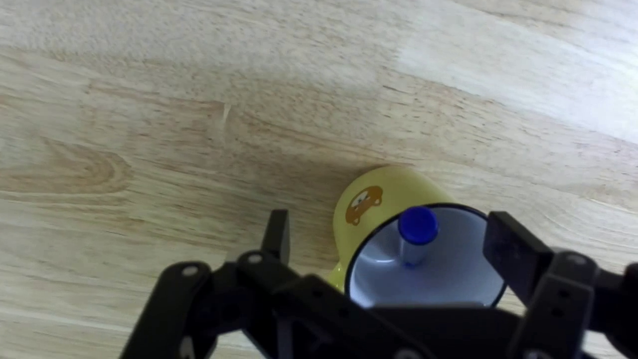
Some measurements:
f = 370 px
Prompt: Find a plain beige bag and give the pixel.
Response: Plain beige bag not visible.

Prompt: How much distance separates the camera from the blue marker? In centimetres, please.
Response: 18.7 cm.

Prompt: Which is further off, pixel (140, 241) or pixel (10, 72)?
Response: Pixel (140, 241).

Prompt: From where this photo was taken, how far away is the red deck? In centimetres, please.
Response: Can't see any red deck.

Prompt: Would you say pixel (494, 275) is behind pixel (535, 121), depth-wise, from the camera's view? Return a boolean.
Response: False

